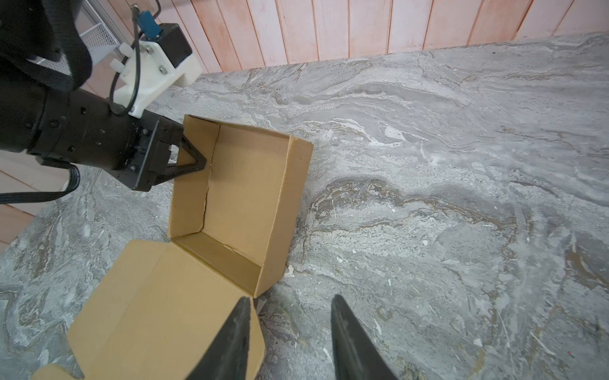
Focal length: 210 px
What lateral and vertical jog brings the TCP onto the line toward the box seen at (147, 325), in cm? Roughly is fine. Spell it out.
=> left fourteen centimetres and down thirteen centimetres
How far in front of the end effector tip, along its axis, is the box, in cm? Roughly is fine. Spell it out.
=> seven centimetres
